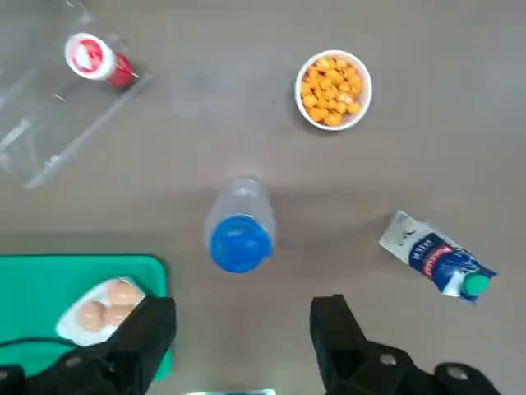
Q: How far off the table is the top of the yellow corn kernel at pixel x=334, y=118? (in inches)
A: 2.2 in
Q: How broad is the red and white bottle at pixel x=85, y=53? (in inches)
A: 2.0 in
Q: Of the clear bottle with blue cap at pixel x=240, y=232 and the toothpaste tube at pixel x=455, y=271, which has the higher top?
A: the clear bottle with blue cap
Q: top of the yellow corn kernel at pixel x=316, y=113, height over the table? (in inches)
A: 2.4 in
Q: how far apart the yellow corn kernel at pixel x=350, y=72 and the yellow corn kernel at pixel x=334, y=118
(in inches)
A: 2.8 in
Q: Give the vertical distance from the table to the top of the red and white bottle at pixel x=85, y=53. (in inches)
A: 4.4 in
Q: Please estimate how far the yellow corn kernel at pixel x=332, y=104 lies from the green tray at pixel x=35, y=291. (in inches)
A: 25.0 in
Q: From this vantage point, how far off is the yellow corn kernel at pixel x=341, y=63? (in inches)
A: 18.9 in
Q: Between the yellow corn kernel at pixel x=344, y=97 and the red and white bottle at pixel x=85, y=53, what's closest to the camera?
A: the red and white bottle
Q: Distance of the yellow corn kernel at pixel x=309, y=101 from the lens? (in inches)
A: 19.1 in
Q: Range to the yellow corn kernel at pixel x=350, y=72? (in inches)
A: 19.0 in
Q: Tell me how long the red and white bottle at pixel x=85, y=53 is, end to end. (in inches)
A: 4.0 in
